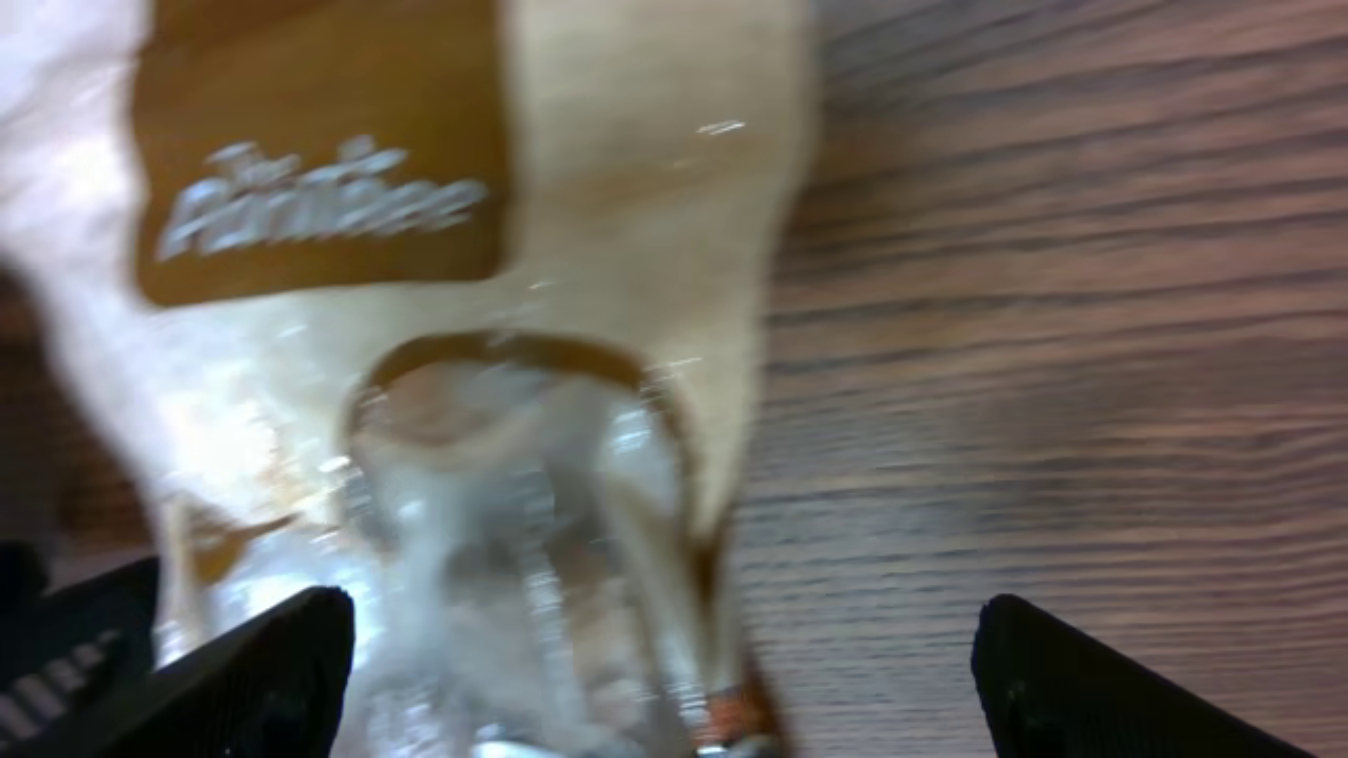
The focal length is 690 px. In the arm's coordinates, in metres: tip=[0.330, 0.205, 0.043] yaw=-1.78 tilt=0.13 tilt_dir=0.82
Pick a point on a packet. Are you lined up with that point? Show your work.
Packet: at (390, 220)
Spot straight below the gripper: (693, 469)
Gap right in the picture ≈ -0.050 m
Gap up in the picture ≈ 0.050 m
Picture right, in the arm's axes = (cos(yaw), sin(yaw)) = (cos(-1.78), sin(-1.78)) = (-0.208, -0.978)
Picture up, in the arm's axes = (-sin(yaw), cos(yaw)) = (0.978, -0.208)
Move = gap right × picture right + gap up × picture up = -0.050 × (-0.208, -0.978) + 0.050 × (0.978, -0.208) = (0.059, 0.038) m
New position = tip + move = (0.330, 0.205) + (0.059, 0.038) = (0.389, 0.243) m
Distance to move = √(0.059² + 0.038²) = 0.070 m
Lined up (within 0.02 m)? 0.070 ≥ 0.02, so no
